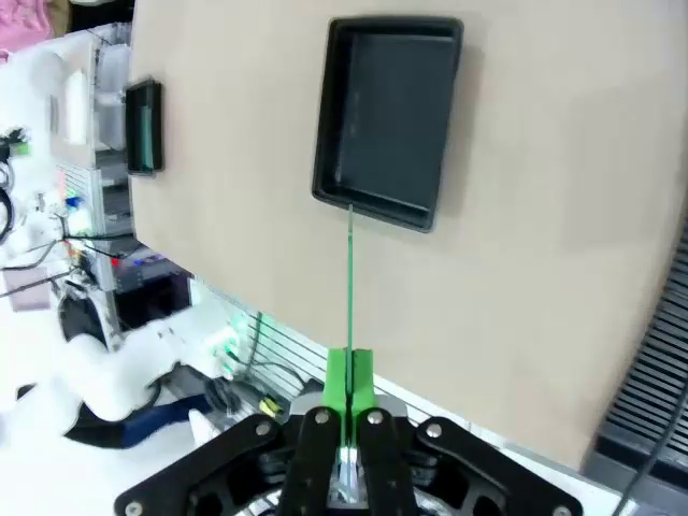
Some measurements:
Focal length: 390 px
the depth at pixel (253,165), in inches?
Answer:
19.3 inches.
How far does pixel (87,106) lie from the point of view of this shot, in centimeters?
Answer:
126.0 centimeters.
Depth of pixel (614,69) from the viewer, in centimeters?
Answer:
21.4 centimeters.
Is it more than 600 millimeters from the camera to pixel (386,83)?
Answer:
Nope.
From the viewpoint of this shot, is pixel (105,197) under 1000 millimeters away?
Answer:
Nope.
